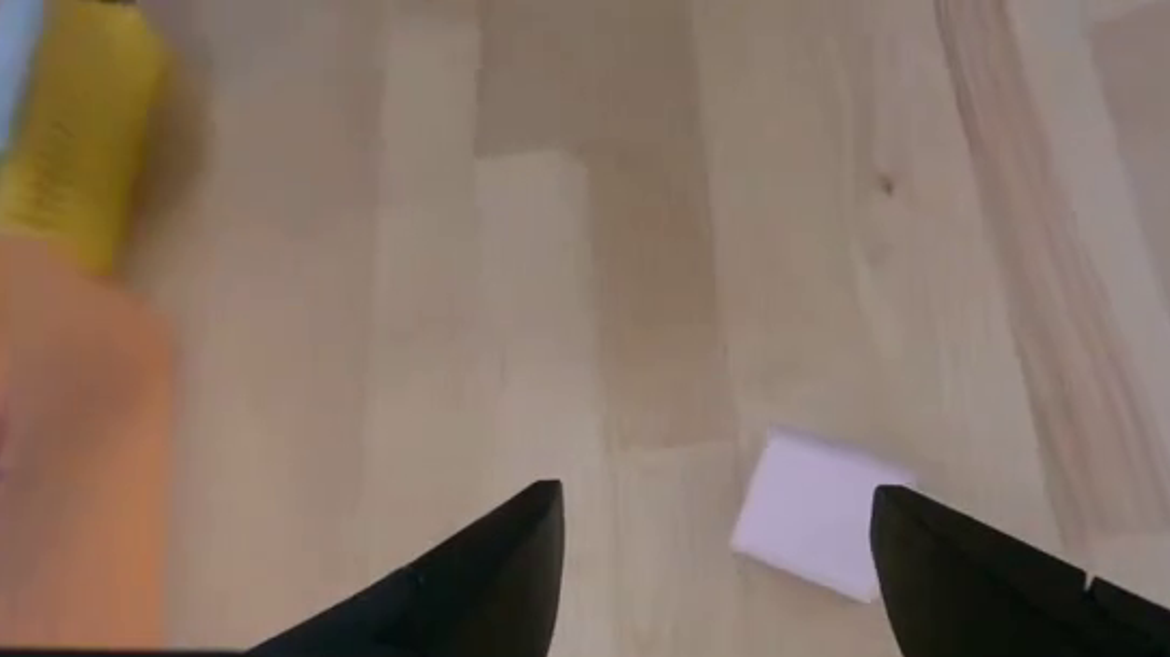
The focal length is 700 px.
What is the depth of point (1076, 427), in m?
0.21
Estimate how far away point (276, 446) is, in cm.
27.6
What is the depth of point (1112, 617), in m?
0.06
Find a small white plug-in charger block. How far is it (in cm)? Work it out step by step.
Location: (813, 513)
Opposite edges: (800, 578), (843, 445)
Apparent size = sqrt((843 - 800)^2 + (578 - 445)^2) = 140 px
Real size: about 4.1 cm
Distance = focal length * real size / apparent size = 700 * 4.1 / 140 = 20.5 cm
